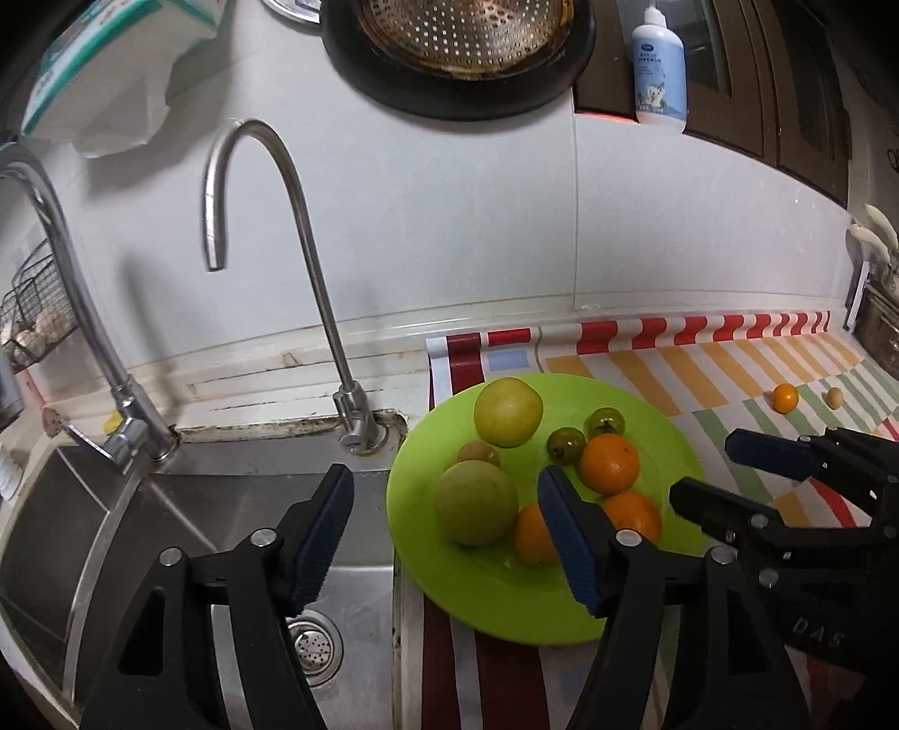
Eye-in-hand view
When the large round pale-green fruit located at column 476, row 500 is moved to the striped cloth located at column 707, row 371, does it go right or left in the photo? right
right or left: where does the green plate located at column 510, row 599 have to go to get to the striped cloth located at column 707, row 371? right
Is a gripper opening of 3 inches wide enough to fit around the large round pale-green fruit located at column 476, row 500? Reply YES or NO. YES
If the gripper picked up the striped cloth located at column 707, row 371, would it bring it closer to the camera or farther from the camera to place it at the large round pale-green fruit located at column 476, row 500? closer
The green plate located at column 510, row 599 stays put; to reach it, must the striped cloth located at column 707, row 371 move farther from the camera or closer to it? closer
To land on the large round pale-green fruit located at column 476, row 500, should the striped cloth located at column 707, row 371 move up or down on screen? down
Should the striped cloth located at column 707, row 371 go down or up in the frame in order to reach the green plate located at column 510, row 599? down
